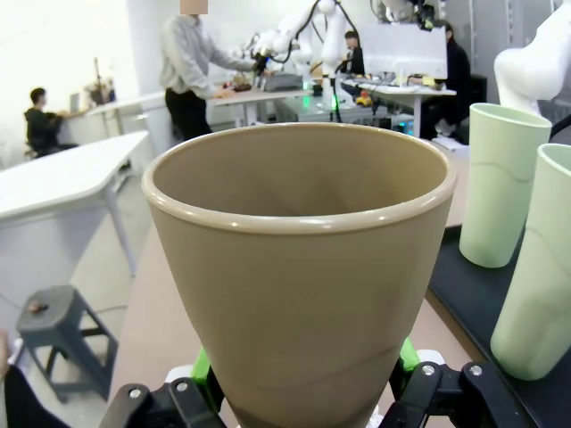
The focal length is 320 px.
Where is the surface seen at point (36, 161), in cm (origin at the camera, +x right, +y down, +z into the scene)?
(-101.4, -23.4, 103.3)

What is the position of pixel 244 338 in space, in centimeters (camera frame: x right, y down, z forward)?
(-0.9, 2.6, 6.8)

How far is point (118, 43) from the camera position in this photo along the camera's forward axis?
2.663m

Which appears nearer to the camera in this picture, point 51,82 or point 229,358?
point 229,358

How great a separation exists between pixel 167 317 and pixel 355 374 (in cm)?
24.7

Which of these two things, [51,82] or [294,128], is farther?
[51,82]

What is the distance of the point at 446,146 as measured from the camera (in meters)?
1.902

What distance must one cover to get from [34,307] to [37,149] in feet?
8.884

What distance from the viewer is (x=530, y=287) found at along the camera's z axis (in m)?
0.159

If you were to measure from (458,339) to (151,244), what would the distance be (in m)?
0.365

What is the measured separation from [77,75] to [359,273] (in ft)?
13.906

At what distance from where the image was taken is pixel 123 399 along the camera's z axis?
0.259 ft

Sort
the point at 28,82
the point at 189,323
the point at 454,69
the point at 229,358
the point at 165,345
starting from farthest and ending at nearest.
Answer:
the point at 28,82 → the point at 454,69 → the point at 189,323 → the point at 165,345 → the point at 229,358

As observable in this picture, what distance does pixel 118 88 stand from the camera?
2.891 m

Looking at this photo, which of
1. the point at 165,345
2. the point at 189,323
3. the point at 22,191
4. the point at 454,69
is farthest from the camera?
the point at 454,69

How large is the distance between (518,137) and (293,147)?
0.222m

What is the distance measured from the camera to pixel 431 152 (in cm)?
8.6

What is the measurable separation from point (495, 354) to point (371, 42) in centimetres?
219.0

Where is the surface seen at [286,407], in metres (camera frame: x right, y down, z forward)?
(0.001, 0.055, 0.083)

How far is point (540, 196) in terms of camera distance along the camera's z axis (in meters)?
0.144

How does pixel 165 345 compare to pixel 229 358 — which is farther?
pixel 165 345

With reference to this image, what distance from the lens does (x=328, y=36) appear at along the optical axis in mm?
1706

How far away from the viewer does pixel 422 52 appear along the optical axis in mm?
1749
